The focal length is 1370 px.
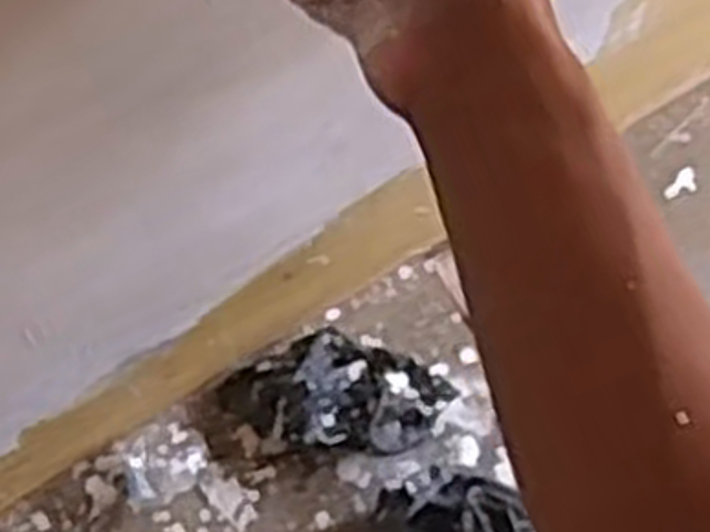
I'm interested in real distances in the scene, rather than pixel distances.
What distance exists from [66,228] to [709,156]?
930 mm

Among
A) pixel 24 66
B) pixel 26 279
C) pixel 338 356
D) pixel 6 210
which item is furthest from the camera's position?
pixel 338 356

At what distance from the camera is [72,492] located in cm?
136.5

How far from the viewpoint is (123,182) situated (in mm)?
840

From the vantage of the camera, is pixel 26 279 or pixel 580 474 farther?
pixel 26 279

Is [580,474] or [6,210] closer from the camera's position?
[580,474]

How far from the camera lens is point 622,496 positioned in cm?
42.7

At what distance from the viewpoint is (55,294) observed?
0.925 m

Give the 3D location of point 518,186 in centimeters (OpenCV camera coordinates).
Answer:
(5.3, -2.6, 45.9)

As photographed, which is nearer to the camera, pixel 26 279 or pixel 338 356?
pixel 26 279

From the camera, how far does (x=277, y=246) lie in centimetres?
113.0

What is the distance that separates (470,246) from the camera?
0.470 meters

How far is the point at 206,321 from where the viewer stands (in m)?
1.229

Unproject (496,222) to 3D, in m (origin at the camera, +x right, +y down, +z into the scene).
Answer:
(0.046, -0.014, 0.463)

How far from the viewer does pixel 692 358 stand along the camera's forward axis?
43.4 centimetres

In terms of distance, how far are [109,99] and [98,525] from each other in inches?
28.34

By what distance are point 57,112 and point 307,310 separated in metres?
0.722

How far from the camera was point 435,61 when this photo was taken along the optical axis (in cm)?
47.8

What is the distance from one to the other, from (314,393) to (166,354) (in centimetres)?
19.5

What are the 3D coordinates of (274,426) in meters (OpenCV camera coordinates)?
(-0.081, 0.160, 1.369)

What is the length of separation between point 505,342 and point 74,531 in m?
0.982

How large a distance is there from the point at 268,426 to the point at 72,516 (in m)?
0.216

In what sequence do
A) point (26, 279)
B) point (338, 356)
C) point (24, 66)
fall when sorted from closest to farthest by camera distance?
1. point (24, 66)
2. point (26, 279)
3. point (338, 356)
